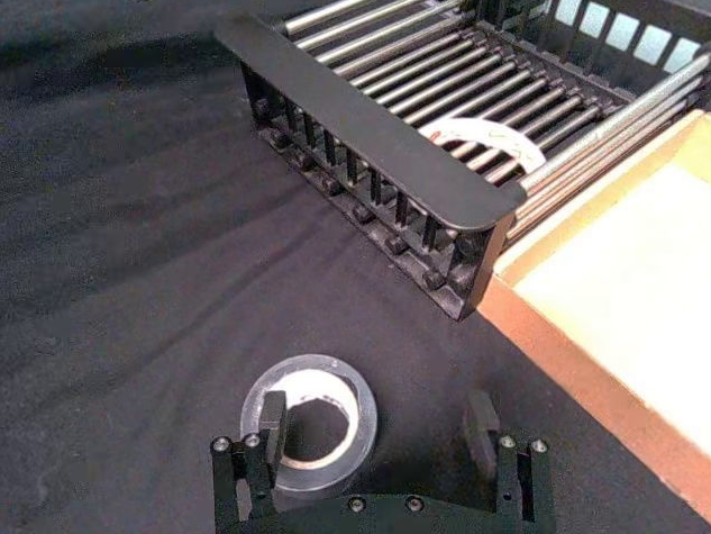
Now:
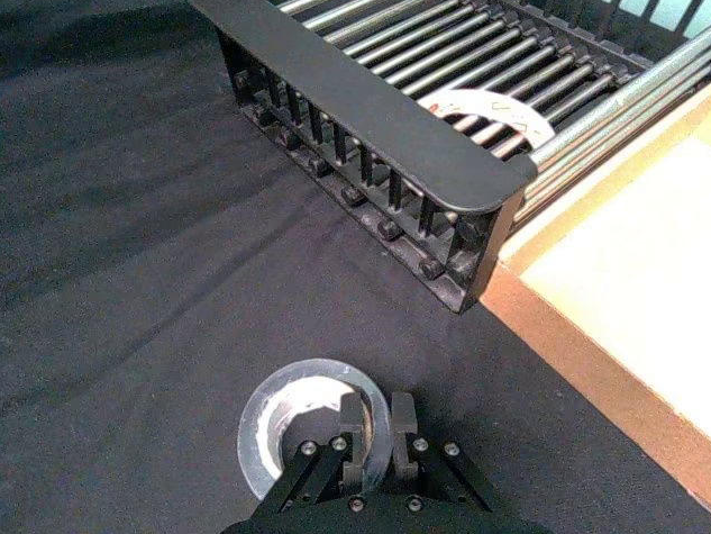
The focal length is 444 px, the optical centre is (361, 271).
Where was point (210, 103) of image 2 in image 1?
[231, 127]
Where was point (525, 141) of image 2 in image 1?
[519, 165]
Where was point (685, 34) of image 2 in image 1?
[665, 69]
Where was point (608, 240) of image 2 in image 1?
[593, 256]
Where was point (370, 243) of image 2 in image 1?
[377, 256]
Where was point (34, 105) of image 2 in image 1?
[69, 126]
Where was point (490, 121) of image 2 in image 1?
[487, 148]
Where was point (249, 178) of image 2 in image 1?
[267, 196]
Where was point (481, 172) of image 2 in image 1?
[477, 195]
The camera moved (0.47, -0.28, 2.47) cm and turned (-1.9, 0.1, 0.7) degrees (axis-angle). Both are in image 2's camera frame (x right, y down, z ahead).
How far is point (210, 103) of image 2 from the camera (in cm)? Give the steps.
Same point in image 1: (231, 127)
Lens distortion: small
With the camera's turn undone = (231, 127) rotated by (1.9, -0.1, -0.7) degrees = (227, 112)
Disparity in x = 227 - 210 = 17 px
Pixels from centre = 227 - 361 = -134 px
Depth = (focal length * move right - pixels from centre * move ahead) / disparity = (444 * 0.47 - (-134) * 2.47) / 17 = (208.68 - (-330.98)) / 17 = 539.66 / 17 = 31.7 cm
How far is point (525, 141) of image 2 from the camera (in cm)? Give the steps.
Same point in image 1: (519, 165)
Lens distortion: small
With the camera's turn undone = (519, 165) rotated by (1.9, -0.1, -0.7) degrees = (518, 147)
Disparity in x = 518 - 525 = -7 px, too small to triangulate
Estimated depth ≈ 26.9 cm
